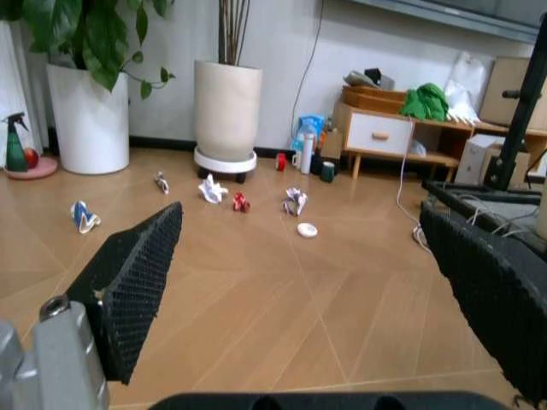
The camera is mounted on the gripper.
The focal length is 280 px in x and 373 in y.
Question: Find which of pixel (232, 163) and pixel (56, 261) lies farther from the camera.
Answer: pixel (232, 163)

Question: What is the depth value of pixel (168, 354), in m? Number only.
Answer: 0.7

Question: Of pixel (179, 23) and pixel (26, 138), which one is farther from the camera?
Answer: pixel (179, 23)

Question: Distance of pixel (379, 122) from the lens, in m? Number only.
Answer: 1.9

